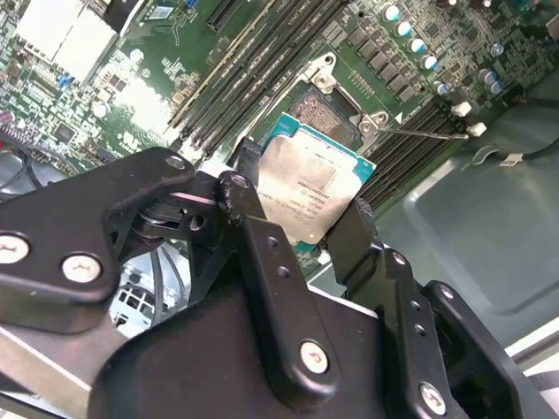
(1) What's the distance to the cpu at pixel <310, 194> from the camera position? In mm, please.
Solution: About 148 millimeters from the camera.
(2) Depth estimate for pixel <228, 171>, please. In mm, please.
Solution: It's roughly 118 millimeters from the lens.
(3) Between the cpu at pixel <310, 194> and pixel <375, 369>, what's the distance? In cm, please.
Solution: Somewhere around 8.2 centimeters.
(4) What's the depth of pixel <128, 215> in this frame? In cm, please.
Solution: Roughly 8.8 centimeters.
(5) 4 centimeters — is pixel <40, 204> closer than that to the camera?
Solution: No.
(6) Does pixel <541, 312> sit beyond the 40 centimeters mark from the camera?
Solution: No.
